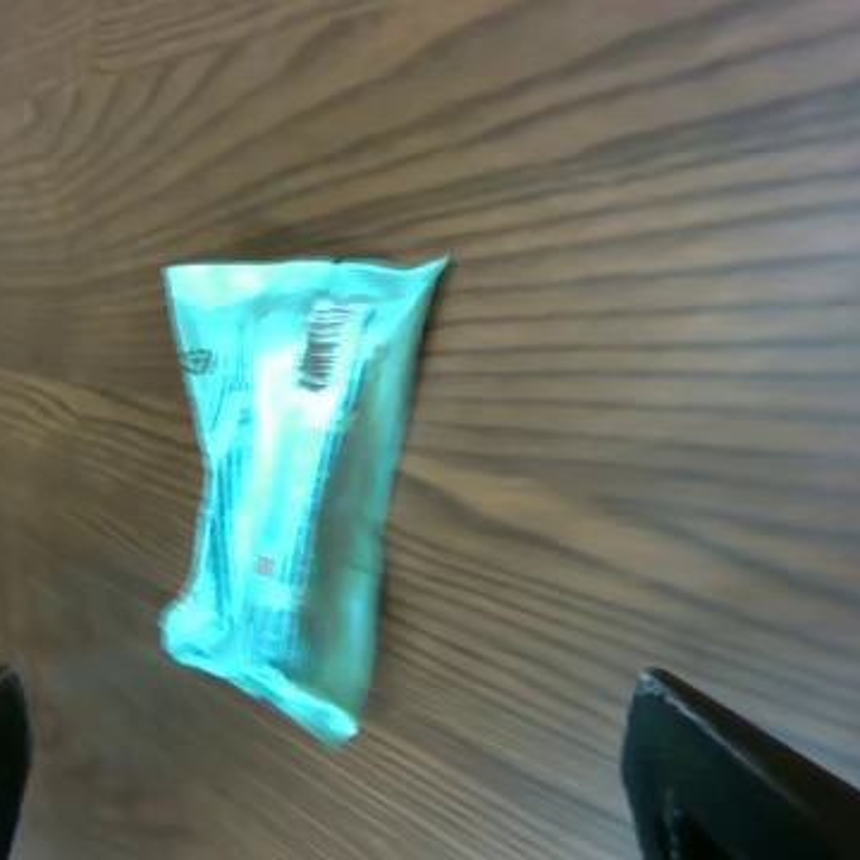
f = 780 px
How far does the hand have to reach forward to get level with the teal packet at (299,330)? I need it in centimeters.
That'd be 12.2 centimeters.

